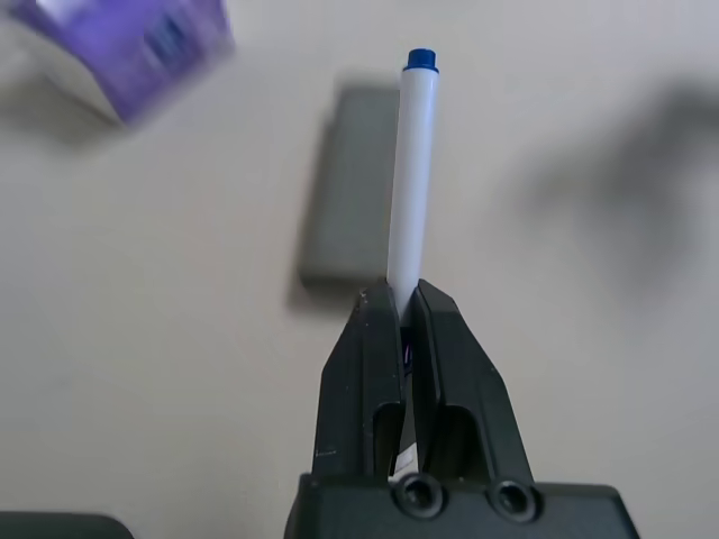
<question>Is the white marker at (411, 184) further away from the camera than pixel (660, 478)? (yes/no)</question>
<answer>no</answer>
<question>What's the depth to pixel (576, 89) in inches?</question>
<answer>13.5 in</answer>
<question>Which would the camera see as farther away: pixel (434, 208) or pixel (87, 495)?</question>
<answer>pixel (434, 208)</answer>
<question>How far is pixel (660, 478) to pixel (576, 89) in inches?</question>
<answer>10.9 in</answer>
<question>Pixel (307, 295): less than 20 in from camera? (yes/no)</question>
<answer>yes</answer>
<question>Based on this photo, what's the distance between the white marker at (411, 184) and pixel (434, 208) in inches?</question>
<answer>7.3 in</answer>
